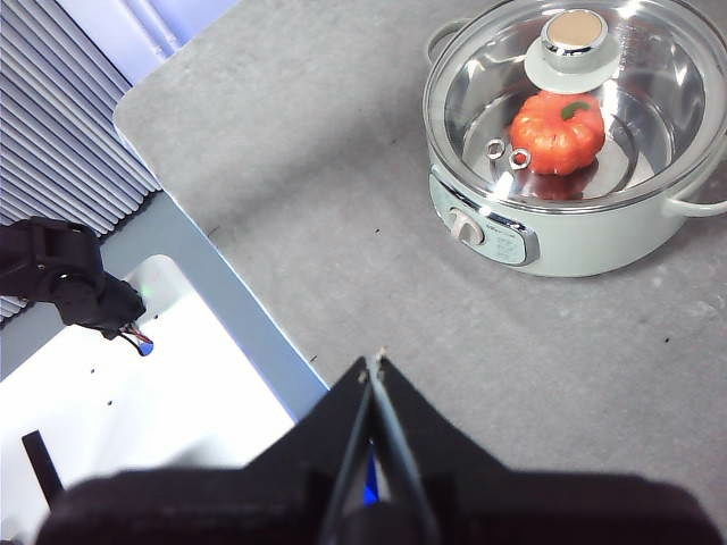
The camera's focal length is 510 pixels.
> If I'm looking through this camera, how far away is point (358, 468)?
approximately 4.1 inches
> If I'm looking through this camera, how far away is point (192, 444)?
approximately 20.4 inches
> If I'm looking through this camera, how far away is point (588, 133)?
approximately 17.3 inches
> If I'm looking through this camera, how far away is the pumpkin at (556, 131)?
approximately 17.4 inches
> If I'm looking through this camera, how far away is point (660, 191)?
approximately 14.4 inches
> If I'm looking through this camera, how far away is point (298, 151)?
approximately 25.6 inches
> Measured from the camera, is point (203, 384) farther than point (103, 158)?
no
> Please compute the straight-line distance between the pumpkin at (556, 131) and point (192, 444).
approximately 17.9 inches
